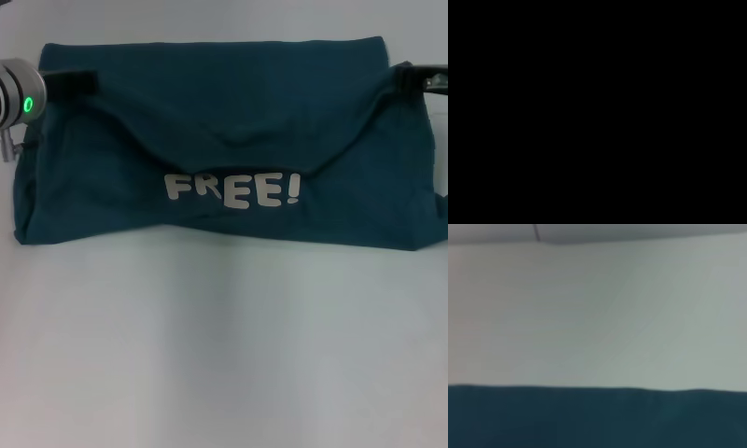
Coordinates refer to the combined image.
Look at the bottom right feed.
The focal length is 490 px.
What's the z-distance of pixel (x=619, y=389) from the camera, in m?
Estimated at 0.475 m.
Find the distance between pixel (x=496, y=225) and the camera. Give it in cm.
Roughly 92.2 cm from the viewpoint.
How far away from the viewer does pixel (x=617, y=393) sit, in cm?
Depth: 46.9 cm.
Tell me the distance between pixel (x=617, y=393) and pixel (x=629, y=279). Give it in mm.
275 mm or so.
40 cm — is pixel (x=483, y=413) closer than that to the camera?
no
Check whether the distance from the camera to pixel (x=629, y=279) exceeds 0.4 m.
yes
